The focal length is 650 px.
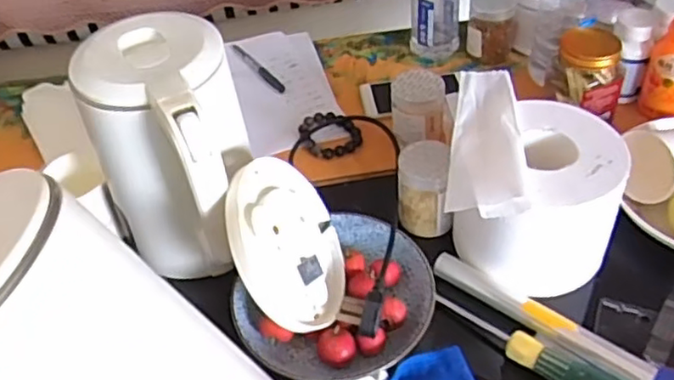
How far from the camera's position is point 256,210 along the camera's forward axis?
1.677 feet

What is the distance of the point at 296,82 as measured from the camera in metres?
0.83

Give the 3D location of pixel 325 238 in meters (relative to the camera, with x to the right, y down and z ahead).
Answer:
(-0.010, 0.043, 0.590)

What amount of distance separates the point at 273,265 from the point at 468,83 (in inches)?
10.46

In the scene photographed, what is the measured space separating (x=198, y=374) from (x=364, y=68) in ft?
1.98

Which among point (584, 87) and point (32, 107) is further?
point (32, 107)

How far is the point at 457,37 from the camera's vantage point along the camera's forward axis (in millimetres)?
846

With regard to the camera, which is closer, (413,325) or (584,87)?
(413,325)

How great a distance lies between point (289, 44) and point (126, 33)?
37.5cm

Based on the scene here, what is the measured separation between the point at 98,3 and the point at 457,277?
3.296 ft

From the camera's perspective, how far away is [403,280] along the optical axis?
602 millimetres

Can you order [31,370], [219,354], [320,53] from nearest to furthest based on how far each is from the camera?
1. [31,370]
2. [219,354]
3. [320,53]

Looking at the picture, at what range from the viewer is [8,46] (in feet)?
4.36

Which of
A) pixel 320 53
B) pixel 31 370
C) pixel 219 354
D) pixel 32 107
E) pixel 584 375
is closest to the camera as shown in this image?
pixel 31 370

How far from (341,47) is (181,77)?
16.34 inches

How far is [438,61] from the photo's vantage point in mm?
839

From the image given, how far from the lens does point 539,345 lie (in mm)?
536

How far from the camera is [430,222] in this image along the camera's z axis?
25.31 inches

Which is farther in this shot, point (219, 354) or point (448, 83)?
point (448, 83)

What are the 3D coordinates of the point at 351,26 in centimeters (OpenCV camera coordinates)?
(3.2, -35.5, 138.8)

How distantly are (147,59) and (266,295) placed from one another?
212 mm

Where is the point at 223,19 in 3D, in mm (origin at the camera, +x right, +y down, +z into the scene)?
(-240, -360, 1349)

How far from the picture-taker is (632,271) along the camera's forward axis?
603mm
